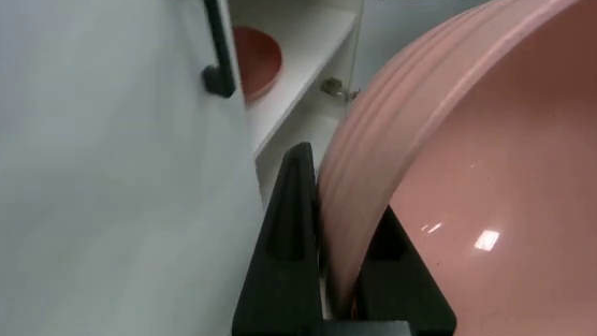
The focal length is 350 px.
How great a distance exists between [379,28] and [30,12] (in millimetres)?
582

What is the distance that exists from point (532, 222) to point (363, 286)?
0.411 ft

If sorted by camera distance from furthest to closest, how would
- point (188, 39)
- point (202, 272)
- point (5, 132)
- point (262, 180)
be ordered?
point (262, 180), point (202, 272), point (188, 39), point (5, 132)

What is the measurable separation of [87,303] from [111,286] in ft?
0.057

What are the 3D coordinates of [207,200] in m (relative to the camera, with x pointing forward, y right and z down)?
(0.307, -0.079, 0.028)

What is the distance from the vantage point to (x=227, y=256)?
39.2cm

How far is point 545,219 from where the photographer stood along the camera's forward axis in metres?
0.155

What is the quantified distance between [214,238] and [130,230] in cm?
12.8

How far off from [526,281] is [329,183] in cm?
12.4

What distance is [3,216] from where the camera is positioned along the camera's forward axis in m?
0.147

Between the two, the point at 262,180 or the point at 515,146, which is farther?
the point at 262,180

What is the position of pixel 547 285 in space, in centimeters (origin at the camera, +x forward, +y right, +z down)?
(15.4, 11.0, 5.2)

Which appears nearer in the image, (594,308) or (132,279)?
(594,308)

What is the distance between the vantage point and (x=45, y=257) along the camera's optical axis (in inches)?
6.81

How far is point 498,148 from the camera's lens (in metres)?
0.149

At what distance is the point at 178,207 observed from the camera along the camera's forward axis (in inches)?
10.47

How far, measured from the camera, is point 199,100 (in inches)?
9.68

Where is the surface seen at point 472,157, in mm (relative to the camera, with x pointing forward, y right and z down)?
(148, 73, -4)

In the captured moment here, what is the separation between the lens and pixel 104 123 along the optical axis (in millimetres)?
177

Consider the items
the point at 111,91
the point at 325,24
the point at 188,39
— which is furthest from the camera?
the point at 325,24

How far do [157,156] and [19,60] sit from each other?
9.8cm

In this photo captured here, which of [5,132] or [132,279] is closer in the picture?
[5,132]

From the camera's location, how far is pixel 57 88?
0.489ft
